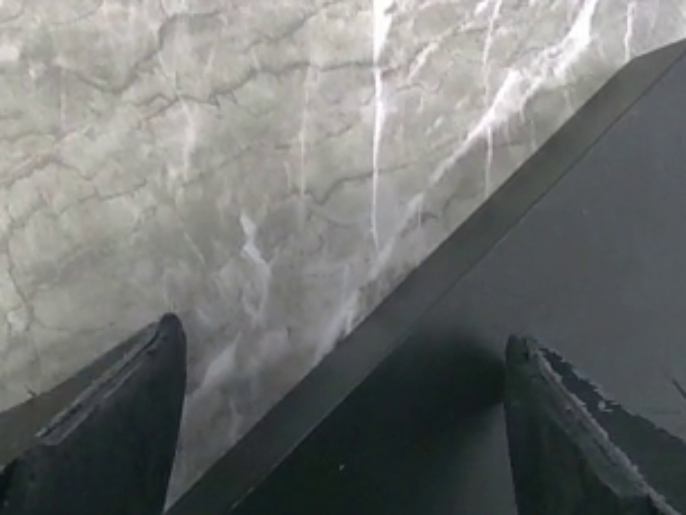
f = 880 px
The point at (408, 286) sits 16.8 centimetres from the camera.
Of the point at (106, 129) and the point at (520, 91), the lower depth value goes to the point at (106, 129).
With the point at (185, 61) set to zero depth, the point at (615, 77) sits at 2.8 centimetres.
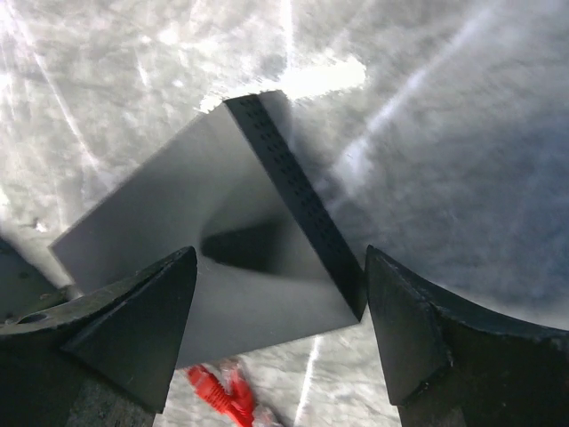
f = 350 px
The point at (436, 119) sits 12.0 centimetres from the camera.
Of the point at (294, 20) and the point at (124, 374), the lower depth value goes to the point at (124, 374).
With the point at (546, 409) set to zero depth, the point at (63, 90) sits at 13.8 centimetres.
